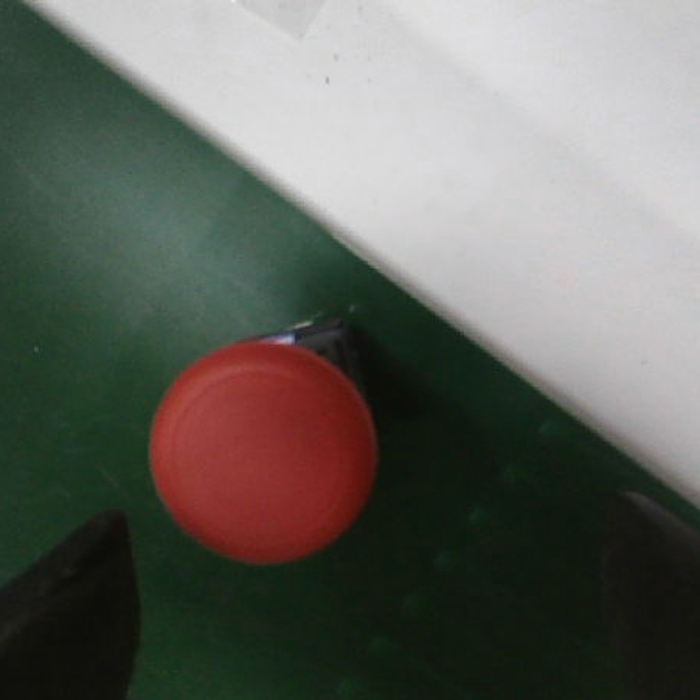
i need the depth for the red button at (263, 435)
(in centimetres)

It's 11.8 centimetres away.

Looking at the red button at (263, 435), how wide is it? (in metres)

0.036 metres or so.

